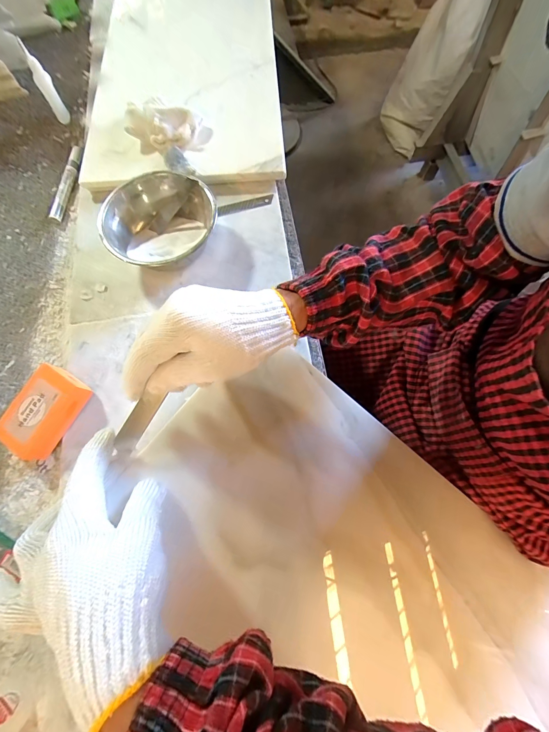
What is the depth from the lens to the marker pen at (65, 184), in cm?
47.9
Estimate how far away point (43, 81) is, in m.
0.49
